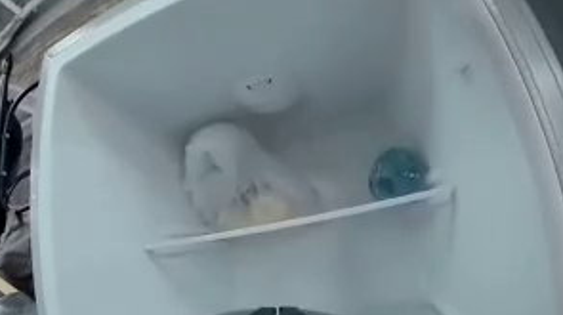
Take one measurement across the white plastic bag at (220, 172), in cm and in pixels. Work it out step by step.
Physical size ≈ 21.0 cm
Edges: (187, 145), (277, 220)
Size in the image = √((277 - 187)² + (220 - 145)²) = 117 px
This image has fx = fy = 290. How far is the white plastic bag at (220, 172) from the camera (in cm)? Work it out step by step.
Depth = focal length × physical size / size in the image = 290 × 21.0 / 117 = 52.1 cm
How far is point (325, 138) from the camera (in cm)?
61.3
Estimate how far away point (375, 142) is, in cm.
58.1
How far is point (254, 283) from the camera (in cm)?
61.4
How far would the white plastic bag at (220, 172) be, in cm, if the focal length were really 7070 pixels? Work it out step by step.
Depth = focal length × physical size / size in the image = 7070 × 21.0 / 117 = 1269.0 cm
